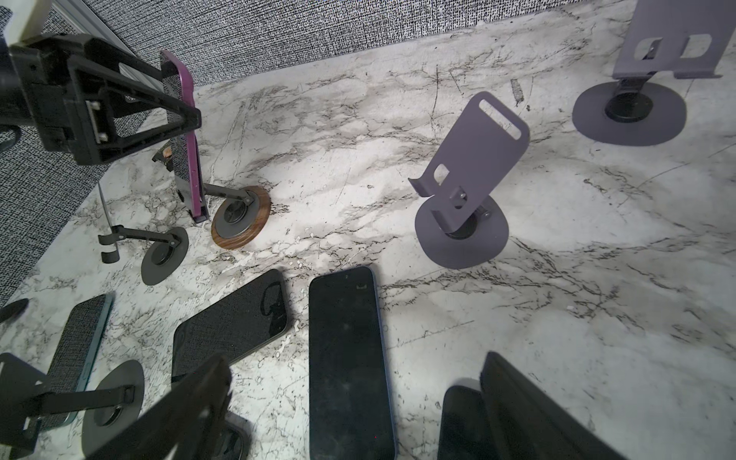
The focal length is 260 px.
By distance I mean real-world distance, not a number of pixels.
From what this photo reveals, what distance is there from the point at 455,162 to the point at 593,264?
0.138 meters

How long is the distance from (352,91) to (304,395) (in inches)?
16.34

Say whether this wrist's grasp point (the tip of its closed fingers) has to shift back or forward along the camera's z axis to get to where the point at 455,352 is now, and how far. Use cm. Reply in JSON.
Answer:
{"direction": "forward", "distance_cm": 11.7}

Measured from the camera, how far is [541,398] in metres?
0.070

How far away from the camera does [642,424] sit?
6.35 inches

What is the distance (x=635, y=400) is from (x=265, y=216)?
380mm

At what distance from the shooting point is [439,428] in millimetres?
193

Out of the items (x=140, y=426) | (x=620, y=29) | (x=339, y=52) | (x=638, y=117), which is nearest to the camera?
(x=140, y=426)

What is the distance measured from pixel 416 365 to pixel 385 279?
0.254 ft

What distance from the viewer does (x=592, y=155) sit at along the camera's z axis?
0.252m

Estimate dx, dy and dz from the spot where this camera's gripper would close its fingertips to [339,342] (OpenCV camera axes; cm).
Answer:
(-1.8, 5.2, 14.4)

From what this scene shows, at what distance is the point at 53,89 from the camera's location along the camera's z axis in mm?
167

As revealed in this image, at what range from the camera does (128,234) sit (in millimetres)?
343

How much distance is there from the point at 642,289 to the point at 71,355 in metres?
0.624

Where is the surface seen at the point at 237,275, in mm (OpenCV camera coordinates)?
(-156, 63, 330)

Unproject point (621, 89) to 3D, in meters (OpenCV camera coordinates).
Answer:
(0.267, -0.127, 0.261)

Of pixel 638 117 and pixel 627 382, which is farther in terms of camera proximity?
pixel 638 117

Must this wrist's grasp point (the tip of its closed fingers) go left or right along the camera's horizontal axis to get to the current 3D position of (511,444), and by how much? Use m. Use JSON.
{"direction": "right", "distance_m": 0.047}

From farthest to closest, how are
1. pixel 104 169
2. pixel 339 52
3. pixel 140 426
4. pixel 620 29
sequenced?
pixel 104 169
pixel 339 52
pixel 620 29
pixel 140 426

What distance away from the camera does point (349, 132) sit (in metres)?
0.393

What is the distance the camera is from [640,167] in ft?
0.761

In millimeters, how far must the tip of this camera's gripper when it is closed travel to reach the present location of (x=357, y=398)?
144

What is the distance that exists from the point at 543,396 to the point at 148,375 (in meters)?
0.396

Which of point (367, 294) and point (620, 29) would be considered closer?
point (367, 294)

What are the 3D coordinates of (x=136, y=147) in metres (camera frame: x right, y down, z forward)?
(-0.170, -0.054, 0.197)

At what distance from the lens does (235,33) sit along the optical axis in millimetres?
532
